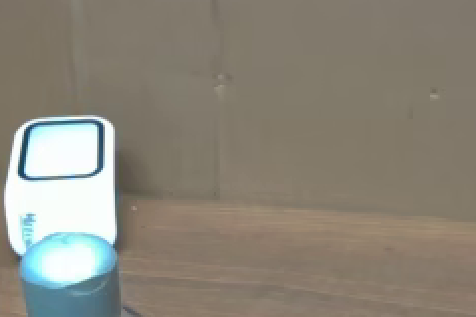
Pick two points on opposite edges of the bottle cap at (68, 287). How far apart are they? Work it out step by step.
True size ≈ 2.9 cm
Endpoints: (23, 287), (117, 287)
Apparent size = 117 − 23 = 94 px
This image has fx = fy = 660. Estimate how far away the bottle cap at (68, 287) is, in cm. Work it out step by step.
Distance from the camera = focal length × true size / apparent size = 660 × 2.9 / 94 = 20.4 cm
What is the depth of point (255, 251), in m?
0.563
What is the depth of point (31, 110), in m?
0.682
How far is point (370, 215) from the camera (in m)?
0.623
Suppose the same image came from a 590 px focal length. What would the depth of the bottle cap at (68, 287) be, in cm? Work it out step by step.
Distance from the camera = focal length × true size / apparent size = 590 × 2.9 / 94 = 18.2 cm
